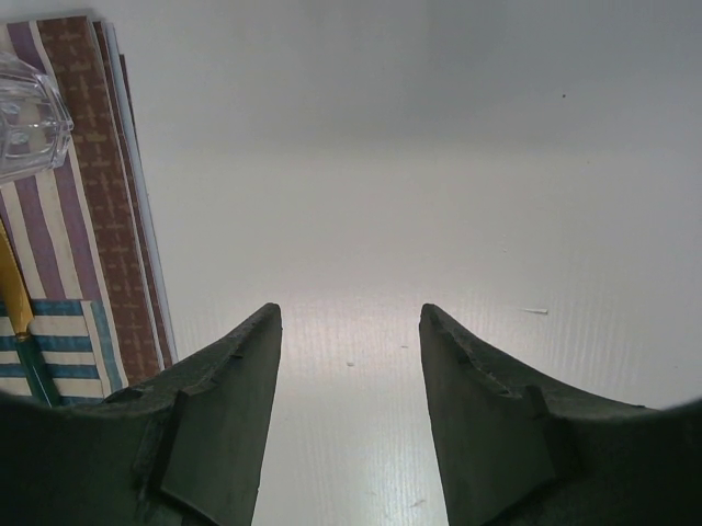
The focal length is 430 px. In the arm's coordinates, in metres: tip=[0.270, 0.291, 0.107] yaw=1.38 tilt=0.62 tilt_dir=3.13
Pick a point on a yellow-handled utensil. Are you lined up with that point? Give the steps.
Yellow-handled utensil: pixel (12, 296)
Going straight down, the gripper lands at: (370, 244)
Error right in the picture ≈ -0.229 m
Error up in the picture ≈ -0.040 m
Picture right, in the arm's axes = (cos(yaw), sin(yaw)) = (cos(1.38), sin(1.38)) = (0.190, 0.982)
Picture up, in the arm's axes = (-sin(yaw), cos(yaw)) = (-0.982, 0.190)
Move = error right × picture right + error up × picture up = -0.229 × (0.190, 0.982) + (-0.040) × (-0.982, 0.190) = (-0.004, -0.232) m
New position = tip + move = (0.270, 0.291) + (-0.004, -0.232) = (0.266, 0.059) m
Length of the move = √((-0.004)² + (-0.232)²) = 0.232 m
Lined up (within 0.02 m)? 0.232 ≥ 0.02, so no
